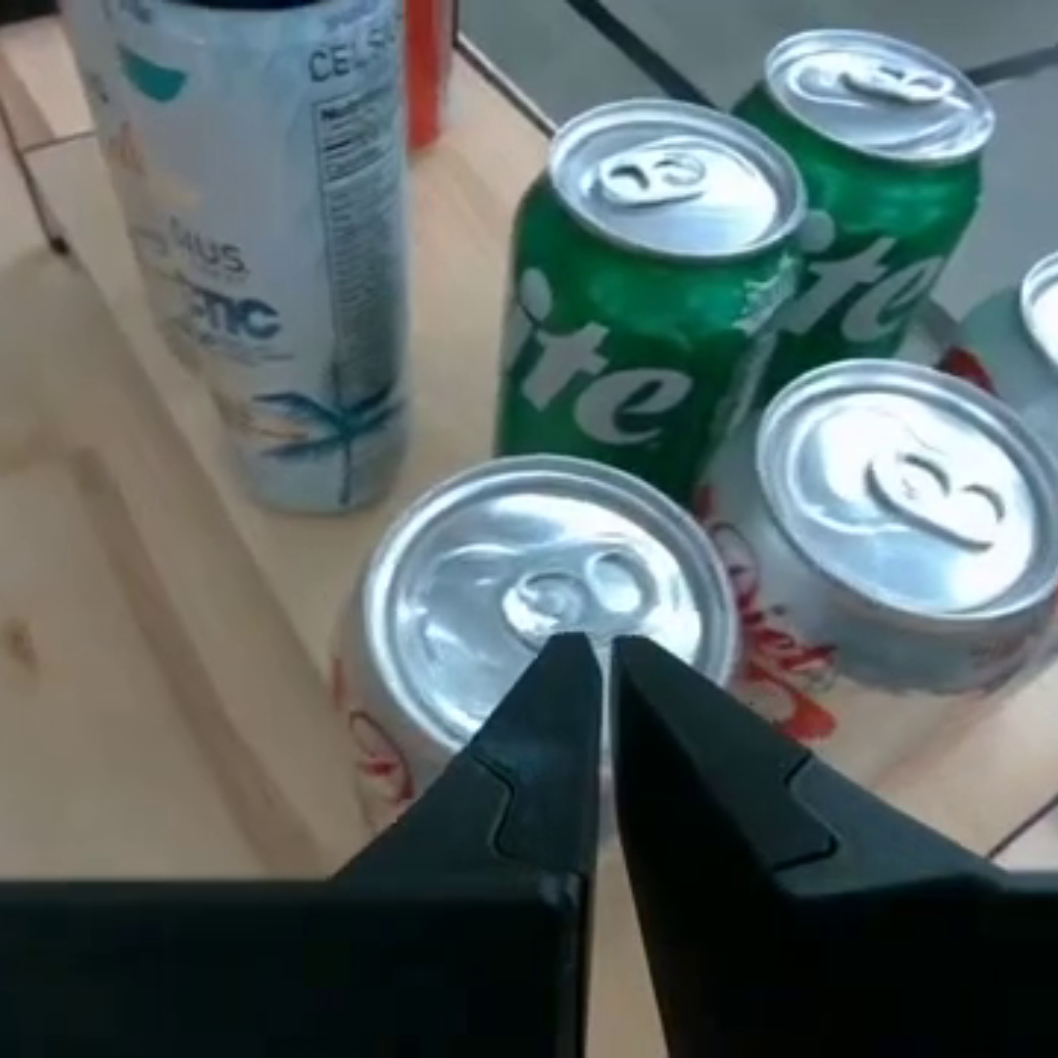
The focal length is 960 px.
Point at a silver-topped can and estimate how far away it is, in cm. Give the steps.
Position in the image: (542, 548)
Edge pixels: (333, 685), (700, 533)
Apparent span = √((700 - 333)² + (685 - 533)²) = 397 px
True span ≈ 5.7 cm
Distance from the camera = focal length · true span / apparent span = 960 · 5.7 / 397 = 13.8 cm
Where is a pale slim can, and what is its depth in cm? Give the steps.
Position in the image: (880, 504)
Edge pixels: (772, 404), (982, 699)
Apparent span = √((982 - 772)² + (699 - 404)²) = 362 px
True span ≈ 6.0 cm
Distance from the camera = focal length · true span / apparent span = 960 · 6.0 / 362 = 15.9 cm
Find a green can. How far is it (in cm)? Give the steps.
Position in the image: (665, 201)
Edge pixels: (512, 258), (770, 325)
Apparent span = √((770 - 512)² + (325 - 258)²) = 267 px
True span ≈ 5.7 cm
Distance from the camera = focal length · true span / apparent span = 960 · 5.7 / 267 = 20.5 cm
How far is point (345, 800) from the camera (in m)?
0.287
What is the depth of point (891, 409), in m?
0.169
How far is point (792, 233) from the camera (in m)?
0.196
